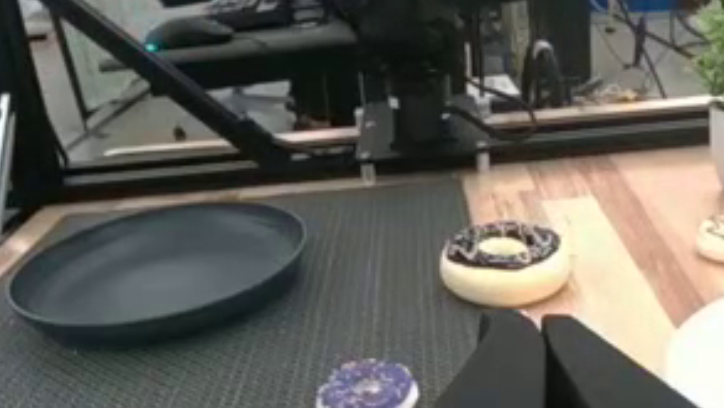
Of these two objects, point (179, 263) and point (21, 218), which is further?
point (21, 218)

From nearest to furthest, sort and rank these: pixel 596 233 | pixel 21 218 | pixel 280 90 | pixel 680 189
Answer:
pixel 596 233 → pixel 680 189 → pixel 21 218 → pixel 280 90

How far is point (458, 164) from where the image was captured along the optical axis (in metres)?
0.74

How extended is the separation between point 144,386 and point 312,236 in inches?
8.00

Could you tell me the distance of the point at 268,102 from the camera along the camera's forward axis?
1092 mm

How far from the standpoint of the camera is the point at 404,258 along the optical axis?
0.57 m

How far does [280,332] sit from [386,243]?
0.441 ft

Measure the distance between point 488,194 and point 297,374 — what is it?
28.4 centimetres

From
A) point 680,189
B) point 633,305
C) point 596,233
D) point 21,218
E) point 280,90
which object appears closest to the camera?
point 633,305

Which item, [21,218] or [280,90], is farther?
[280,90]

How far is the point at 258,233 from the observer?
616mm

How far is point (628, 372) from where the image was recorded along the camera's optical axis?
0.274 ft

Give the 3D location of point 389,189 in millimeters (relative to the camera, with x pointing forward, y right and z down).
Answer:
(706, 25, -13)

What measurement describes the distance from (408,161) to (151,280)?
25.7 centimetres

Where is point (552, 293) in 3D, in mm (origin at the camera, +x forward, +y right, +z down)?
(497, 119, 56)

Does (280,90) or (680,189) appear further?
(280,90)

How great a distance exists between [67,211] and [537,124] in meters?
0.43

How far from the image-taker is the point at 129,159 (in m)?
0.80

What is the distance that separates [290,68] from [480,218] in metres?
0.54

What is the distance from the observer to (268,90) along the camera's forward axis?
1109 millimetres

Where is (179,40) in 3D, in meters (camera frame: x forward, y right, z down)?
(1.132, -0.242, -0.220)

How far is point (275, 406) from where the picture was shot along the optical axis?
42.3 centimetres

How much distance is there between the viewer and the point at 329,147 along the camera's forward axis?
775mm
